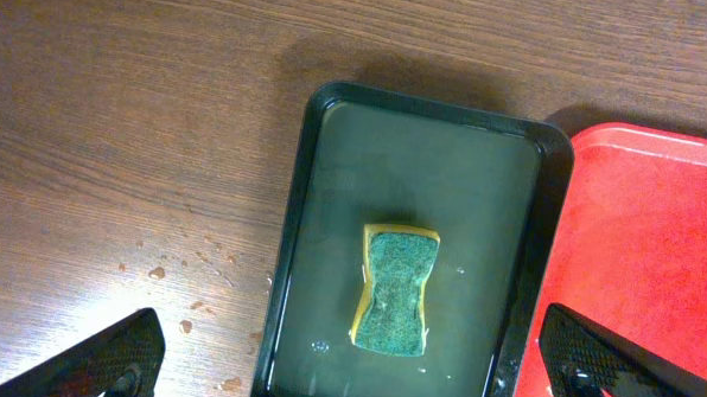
Prompt: Align with the sponge at pixel (389,332): left or right?
A: left
B: right
Response: B

Prompt: How far must the fingertips go to be at the tray at pixel (415,161)?
A: 223 millimeters
B: 104 millimeters
C: 326 millimeters
D: 152 millimeters
Response: A

Prompt: How far in front of the tool tip does the sponge at pixel (389,332) sit along the gripper's axis, ignoring sideways offset?
A: 141 millimeters
B: 442 millimeters
C: 250 millimeters
Response: A

Prompt: As viewed from the wrist camera, by how much is the sponge at pixel (389,332) above or below the gripper's line?
A: 149 millimeters up
B: 149 millimeters down
Response: B

